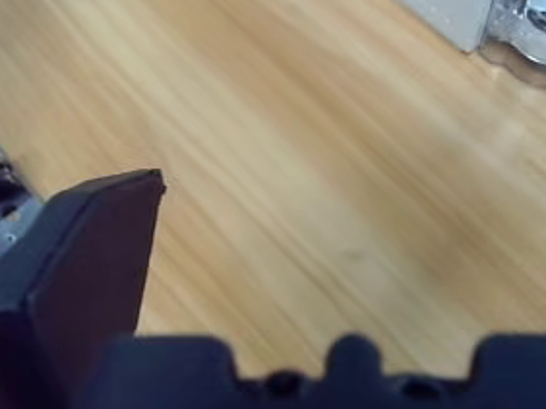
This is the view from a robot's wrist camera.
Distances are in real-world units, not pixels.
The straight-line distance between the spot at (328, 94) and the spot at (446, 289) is 15.1 cm.
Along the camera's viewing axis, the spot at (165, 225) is 37.3 cm out.
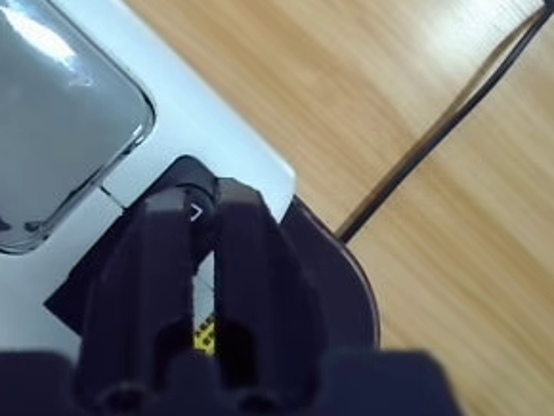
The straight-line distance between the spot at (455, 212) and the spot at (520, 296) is 7.8 cm.
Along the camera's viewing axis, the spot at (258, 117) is 37.8 cm out.
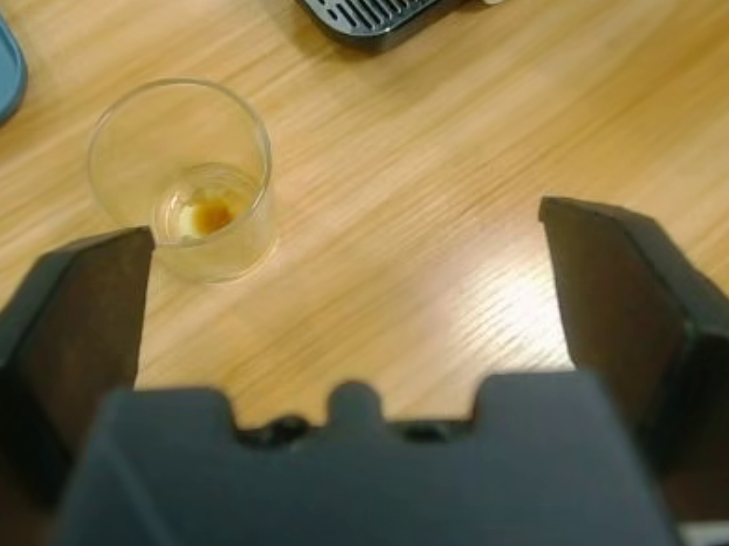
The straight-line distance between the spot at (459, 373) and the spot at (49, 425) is 23.3 cm.
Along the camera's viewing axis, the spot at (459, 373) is 28.9 cm out.
